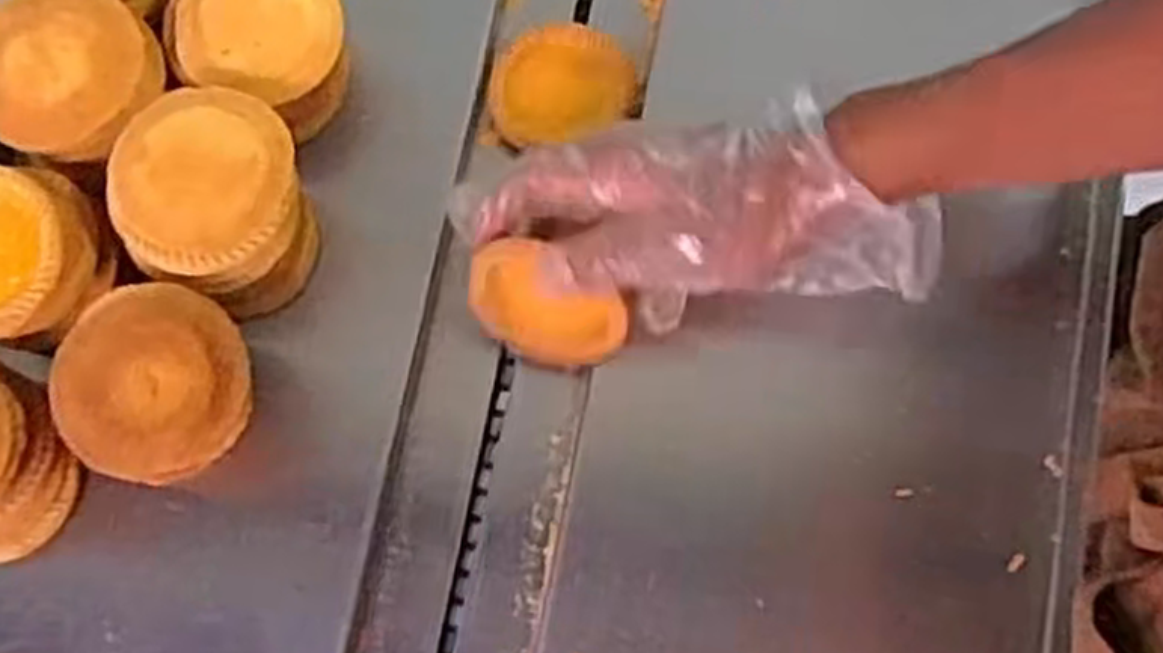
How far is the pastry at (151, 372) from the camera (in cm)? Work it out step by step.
Opposite edges: (47, 383), (253, 383)
Actual size ≈ 8.0 cm
Apparent size = 253 - 47 = 206 px
Focal length ≈ 1200 px
Depth = focal length · actual size / apparent size = 1200 · 8.0 / 206 = 46.6 cm
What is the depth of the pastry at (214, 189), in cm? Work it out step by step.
Opposite edges: (213, 87), (213, 293)
Actual size ≈ 8.3 cm
Apparent size = 293 - 87 = 206 px
Depth = focal length · actual size / apparent size = 1200 · 8.3 / 206 = 48.3 cm
